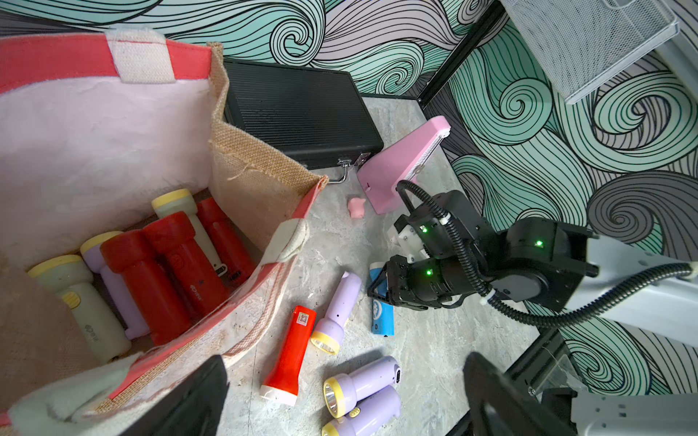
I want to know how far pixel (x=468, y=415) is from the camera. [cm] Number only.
44.6
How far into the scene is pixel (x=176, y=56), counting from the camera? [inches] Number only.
8.2
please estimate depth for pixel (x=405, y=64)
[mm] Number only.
686
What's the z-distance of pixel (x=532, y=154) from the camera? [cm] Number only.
62.4
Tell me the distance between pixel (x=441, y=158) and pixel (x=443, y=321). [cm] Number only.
43.5
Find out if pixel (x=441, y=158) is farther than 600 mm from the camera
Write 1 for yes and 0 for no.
1
